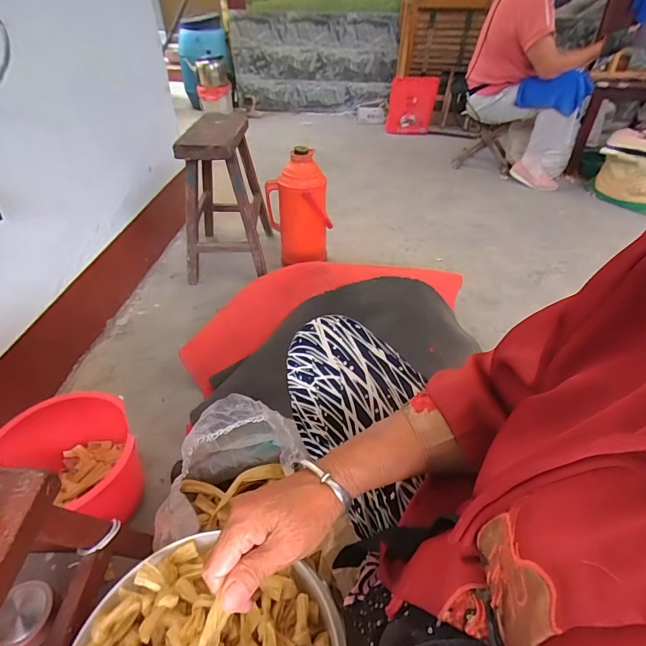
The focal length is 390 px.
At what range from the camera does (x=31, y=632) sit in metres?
0.463

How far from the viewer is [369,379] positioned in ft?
1.432

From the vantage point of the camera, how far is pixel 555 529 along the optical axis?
149 millimetres

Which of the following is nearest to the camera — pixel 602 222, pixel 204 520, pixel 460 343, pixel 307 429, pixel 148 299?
pixel 307 429

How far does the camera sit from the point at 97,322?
1.236m

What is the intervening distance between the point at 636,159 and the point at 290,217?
1.622m

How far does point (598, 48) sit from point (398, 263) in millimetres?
1552

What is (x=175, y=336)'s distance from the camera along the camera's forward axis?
3.683 feet

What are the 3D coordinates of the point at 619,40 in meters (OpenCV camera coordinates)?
(1.382, -1.316, 1.831)

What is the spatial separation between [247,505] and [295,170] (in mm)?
1050

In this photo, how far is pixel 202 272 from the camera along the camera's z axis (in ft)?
4.231

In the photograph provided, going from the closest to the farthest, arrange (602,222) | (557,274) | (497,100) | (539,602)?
(539,602) → (557,274) → (602,222) → (497,100)

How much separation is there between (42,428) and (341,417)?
0.588m

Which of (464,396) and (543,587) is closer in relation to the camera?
(543,587)

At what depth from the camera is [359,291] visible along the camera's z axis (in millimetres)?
859

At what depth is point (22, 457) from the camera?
27.37 inches

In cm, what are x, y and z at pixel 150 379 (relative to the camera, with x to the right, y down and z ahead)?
(-43.0, 14.2, 98.1)

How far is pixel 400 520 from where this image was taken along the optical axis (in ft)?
1.265

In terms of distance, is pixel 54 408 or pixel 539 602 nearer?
pixel 539 602

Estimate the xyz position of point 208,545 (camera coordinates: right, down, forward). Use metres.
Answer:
(-0.135, 0.262, 0.462)

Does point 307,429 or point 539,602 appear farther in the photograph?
point 307,429

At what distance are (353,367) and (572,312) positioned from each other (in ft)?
0.837

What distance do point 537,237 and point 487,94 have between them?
957 mm
